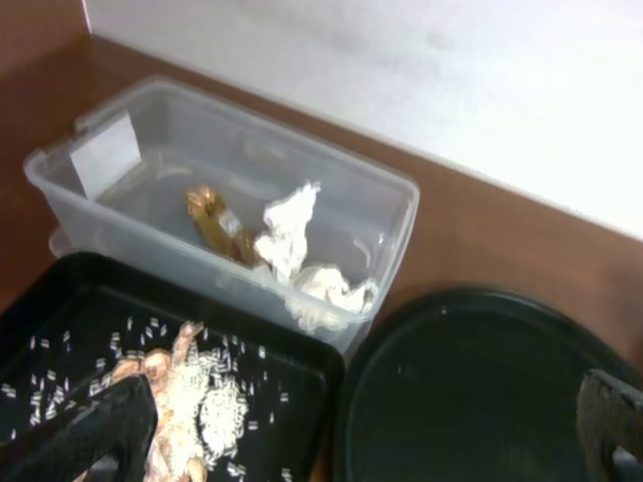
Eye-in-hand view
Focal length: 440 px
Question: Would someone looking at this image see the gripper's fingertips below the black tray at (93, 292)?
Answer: yes

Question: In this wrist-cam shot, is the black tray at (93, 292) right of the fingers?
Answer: no

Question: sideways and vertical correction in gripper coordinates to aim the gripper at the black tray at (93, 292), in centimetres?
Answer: left: 25.7; down: 14.7

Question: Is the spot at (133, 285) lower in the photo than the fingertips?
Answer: no

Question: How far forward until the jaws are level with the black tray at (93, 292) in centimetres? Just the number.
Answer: 26.9

